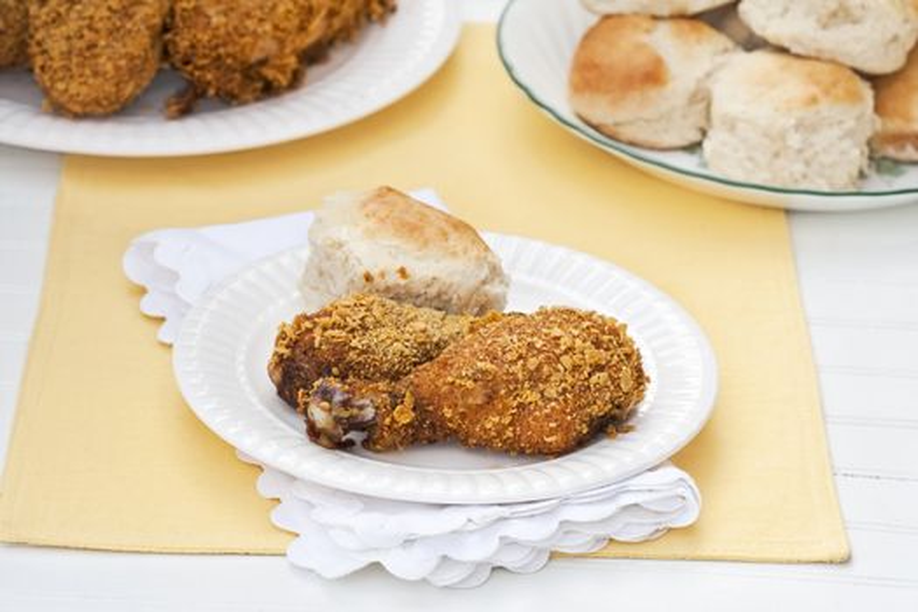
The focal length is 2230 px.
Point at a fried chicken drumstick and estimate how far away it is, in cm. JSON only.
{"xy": [492, 389], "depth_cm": 88.9}
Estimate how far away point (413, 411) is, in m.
0.889
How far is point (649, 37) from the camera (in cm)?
114.2
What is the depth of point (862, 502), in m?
0.924
